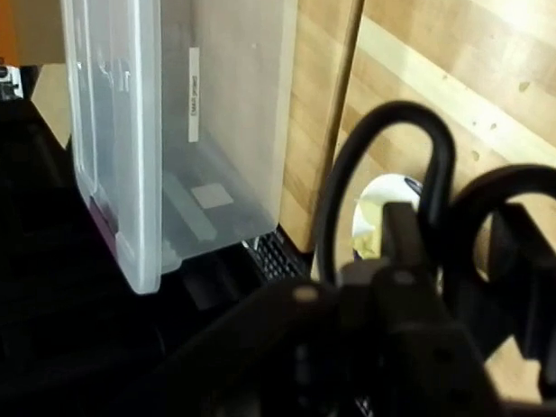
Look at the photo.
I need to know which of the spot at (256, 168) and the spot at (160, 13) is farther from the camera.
I think the spot at (256, 168).
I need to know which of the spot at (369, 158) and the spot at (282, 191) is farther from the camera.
I think the spot at (282, 191).
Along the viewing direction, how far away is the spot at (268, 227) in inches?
I'd say 29.1 in.
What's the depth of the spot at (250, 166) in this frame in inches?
The spot at (250, 166) sits about 27.3 in away.
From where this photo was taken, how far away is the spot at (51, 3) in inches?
I'd estimate 29.6 in.
